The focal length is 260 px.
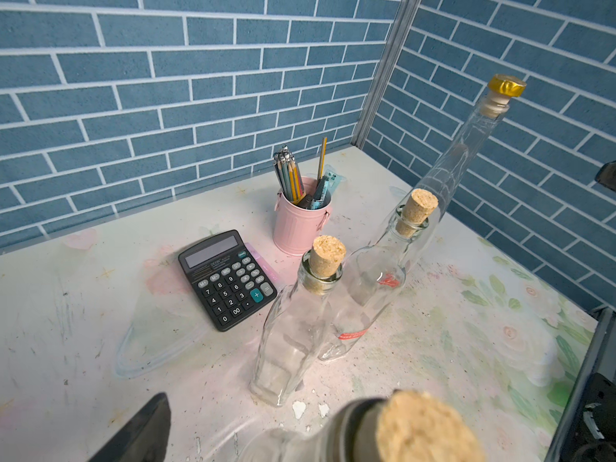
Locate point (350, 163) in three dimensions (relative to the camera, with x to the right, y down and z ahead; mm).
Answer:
(121, -183, 805)

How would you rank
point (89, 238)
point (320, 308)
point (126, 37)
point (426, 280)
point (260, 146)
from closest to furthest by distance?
point (320, 308), point (126, 37), point (89, 238), point (426, 280), point (260, 146)

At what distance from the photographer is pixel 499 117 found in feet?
0.933

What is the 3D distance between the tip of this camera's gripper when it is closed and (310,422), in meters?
0.310

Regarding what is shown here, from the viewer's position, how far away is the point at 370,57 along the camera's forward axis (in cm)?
74.1

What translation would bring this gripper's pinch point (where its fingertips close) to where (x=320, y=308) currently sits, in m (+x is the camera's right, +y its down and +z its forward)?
(0.020, 0.001, 0.109)

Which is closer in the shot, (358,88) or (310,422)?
(310,422)

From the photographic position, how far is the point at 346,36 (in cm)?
64.0

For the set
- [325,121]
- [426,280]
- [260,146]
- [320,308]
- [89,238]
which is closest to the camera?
[320,308]

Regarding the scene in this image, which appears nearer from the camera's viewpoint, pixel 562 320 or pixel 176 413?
pixel 176 413

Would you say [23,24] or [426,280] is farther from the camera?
[426,280]

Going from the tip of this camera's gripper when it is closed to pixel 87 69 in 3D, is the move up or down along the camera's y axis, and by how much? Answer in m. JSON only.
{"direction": "up", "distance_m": 0.271}

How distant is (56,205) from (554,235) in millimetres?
1028

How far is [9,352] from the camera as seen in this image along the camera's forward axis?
0.965 ft

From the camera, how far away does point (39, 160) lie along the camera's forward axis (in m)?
0.365

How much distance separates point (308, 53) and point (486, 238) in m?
0.633

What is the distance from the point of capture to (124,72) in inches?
14.93

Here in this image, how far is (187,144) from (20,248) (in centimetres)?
34.0

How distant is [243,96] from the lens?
0.543 meters

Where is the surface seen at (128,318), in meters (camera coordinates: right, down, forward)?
(-0.278, 0.126, 0.361)

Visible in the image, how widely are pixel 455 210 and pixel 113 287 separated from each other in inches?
33.15

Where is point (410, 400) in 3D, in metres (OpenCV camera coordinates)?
(0.030, 0.048, 0.079)

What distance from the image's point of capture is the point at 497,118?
284mm

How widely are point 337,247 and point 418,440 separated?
0.366ft

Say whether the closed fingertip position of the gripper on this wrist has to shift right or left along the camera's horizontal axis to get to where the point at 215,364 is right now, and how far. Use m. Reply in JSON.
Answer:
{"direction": "left", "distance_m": 0.126}

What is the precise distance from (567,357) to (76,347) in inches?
32.84

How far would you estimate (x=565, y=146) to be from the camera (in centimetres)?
60.0
